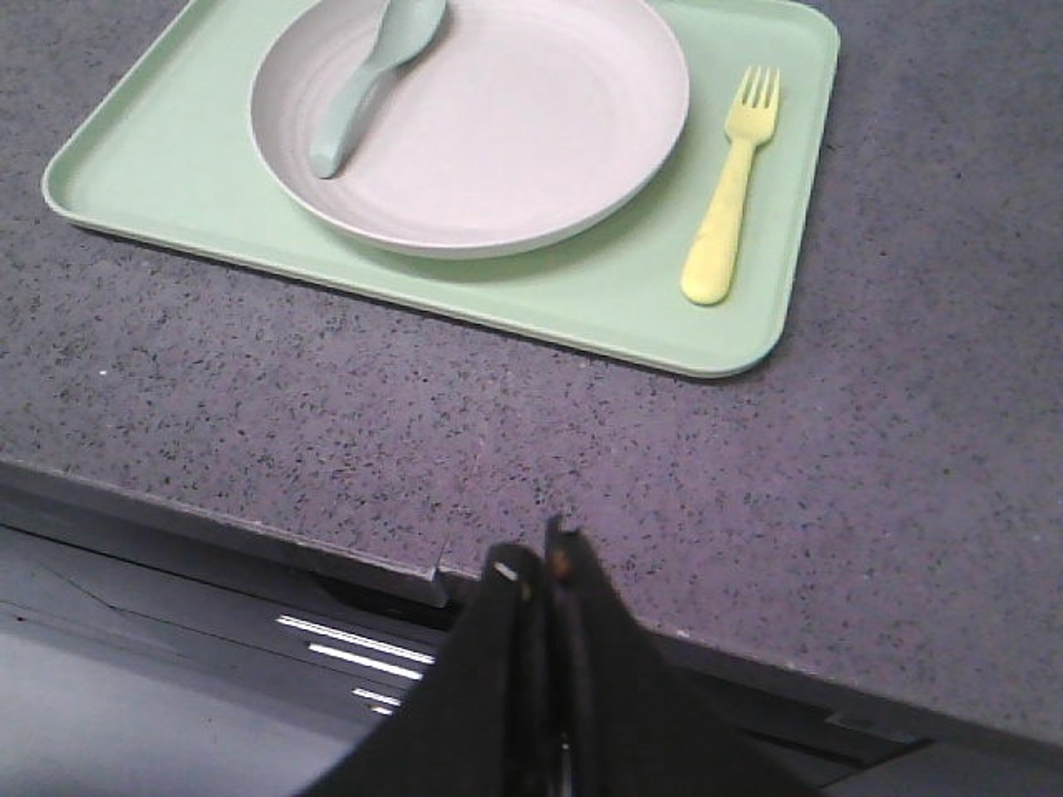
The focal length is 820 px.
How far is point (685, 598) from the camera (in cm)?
30.9
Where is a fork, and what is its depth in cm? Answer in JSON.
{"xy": [754, 108], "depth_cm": 44.1}
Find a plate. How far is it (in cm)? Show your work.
Pixel: (540, 112)
Edge pixels: (251, 129), (681, 129)
Size in pixels = 681 - 251 = 430 px
Real size: about 21.3 cm
Distance from the camera = focal length * real size / size in pixels = 820 * 21.3 / 430 = 40.6 cm
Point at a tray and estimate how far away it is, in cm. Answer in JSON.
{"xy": [163, 170], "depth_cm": 43.8}
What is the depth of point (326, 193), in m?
0.413
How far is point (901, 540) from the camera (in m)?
0.318
